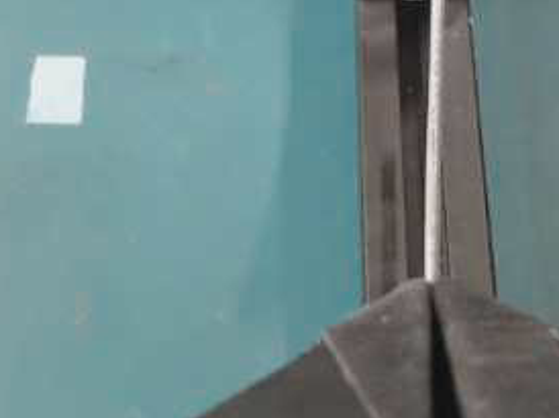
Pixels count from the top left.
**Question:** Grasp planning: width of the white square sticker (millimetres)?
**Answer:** 11

